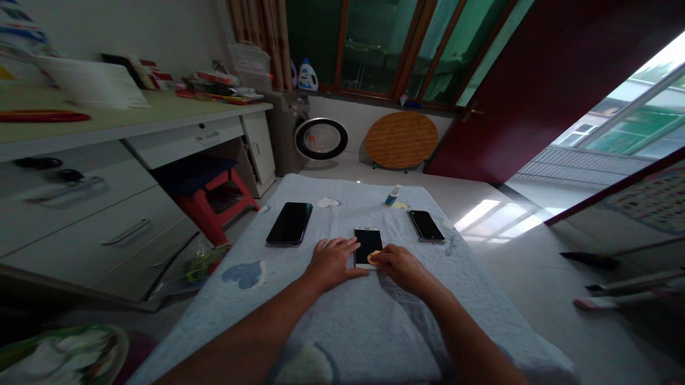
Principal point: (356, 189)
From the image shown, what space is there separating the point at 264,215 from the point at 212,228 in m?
0.616

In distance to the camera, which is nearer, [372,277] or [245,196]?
[372,277]

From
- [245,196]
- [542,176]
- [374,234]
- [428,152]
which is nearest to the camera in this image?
[374,234]

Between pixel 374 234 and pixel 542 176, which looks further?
pixel 542 176

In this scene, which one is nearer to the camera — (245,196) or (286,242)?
(286,242)

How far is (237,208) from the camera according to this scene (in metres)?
0.965

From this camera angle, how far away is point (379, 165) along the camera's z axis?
2095 mm

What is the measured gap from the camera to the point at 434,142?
75.45 inches

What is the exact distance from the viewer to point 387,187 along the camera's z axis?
71.7cm

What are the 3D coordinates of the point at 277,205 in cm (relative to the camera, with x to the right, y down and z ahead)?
(-24.3, 6.4, 51.0)

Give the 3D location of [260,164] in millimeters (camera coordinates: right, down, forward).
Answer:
(-626, -219, 1076)

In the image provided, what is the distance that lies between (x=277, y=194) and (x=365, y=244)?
35.7cm

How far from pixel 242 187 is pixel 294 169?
2.261 feet

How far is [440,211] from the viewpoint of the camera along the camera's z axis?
61.0 centimetres

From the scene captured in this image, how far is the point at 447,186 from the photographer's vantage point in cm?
188.4

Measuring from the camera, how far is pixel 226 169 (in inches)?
31.98

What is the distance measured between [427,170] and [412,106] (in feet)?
3.246

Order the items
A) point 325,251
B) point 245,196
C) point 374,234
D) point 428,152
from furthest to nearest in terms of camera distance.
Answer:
point 428,152 > point 245,196 > point 374,234 > point 325,251

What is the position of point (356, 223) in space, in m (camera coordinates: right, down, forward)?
(0.000, 0.131, 0.485)

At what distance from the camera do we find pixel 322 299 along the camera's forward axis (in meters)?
0.299

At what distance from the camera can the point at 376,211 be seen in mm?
550

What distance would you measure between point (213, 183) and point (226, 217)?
0.882 feet

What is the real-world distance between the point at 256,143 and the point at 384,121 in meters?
1.357
